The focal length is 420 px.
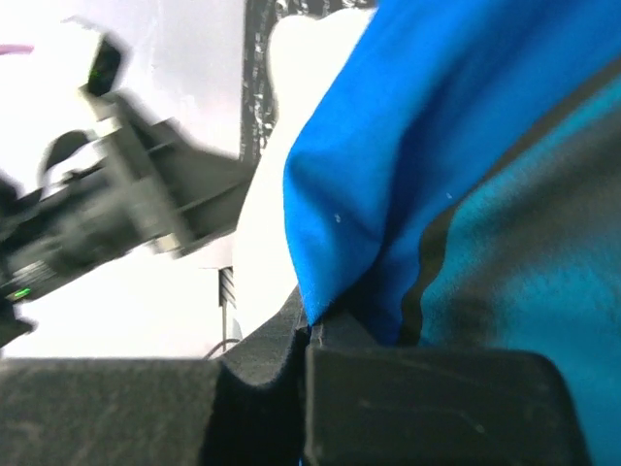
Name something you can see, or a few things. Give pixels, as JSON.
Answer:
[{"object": "pillow", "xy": [267, 233]}]

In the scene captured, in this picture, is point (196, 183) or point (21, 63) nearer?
point (196, 183)

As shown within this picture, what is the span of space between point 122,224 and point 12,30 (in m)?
0.49

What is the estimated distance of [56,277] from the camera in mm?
280

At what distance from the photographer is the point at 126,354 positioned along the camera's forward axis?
893 millimetres

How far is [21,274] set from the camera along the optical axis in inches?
10.66

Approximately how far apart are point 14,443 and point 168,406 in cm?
1.1

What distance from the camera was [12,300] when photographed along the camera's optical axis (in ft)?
0.92

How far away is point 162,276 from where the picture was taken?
0.86 meters

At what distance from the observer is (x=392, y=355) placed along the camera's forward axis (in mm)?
33

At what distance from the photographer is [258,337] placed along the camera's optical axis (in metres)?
0.09

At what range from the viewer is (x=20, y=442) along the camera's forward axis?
0.03 meters

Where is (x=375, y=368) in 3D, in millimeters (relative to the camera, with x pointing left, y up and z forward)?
(-5, -11, 33)

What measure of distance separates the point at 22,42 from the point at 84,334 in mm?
507

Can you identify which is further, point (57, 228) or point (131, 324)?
point (131, 324)

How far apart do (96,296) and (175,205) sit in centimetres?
64.8

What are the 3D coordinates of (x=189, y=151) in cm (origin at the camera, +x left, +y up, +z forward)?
(7.1, 4.8, 25.6)

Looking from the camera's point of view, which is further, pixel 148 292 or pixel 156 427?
pixel 148 292
